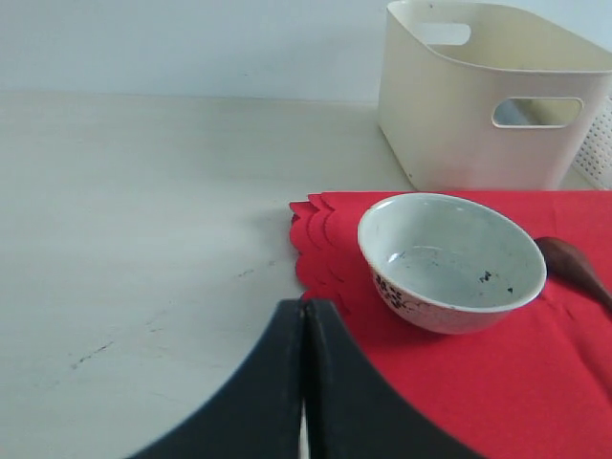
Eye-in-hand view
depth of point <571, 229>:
40.8 cm
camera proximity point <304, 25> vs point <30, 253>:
Point <30, 253>
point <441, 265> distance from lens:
35.7 cm
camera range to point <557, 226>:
41.1 cm
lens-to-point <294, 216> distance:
42.3 cm
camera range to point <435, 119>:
41.7 cm
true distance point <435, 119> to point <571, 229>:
14.9 cm
